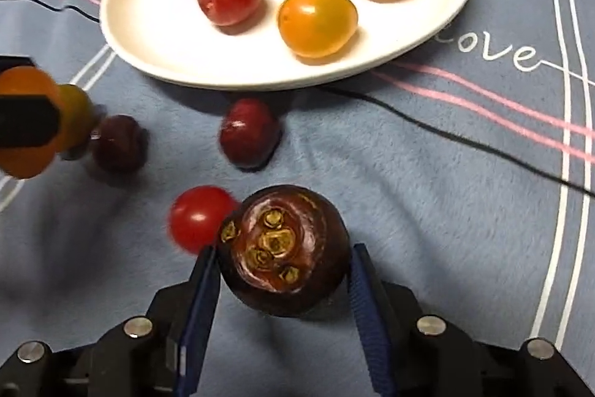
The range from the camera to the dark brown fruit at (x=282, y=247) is 10.9 centimeters.
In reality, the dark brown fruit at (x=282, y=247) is 4.1 centimeters wide.
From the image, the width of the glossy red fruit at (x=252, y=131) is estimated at 2.6 centimeters.
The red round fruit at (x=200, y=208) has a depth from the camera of 14.7 centimeters.
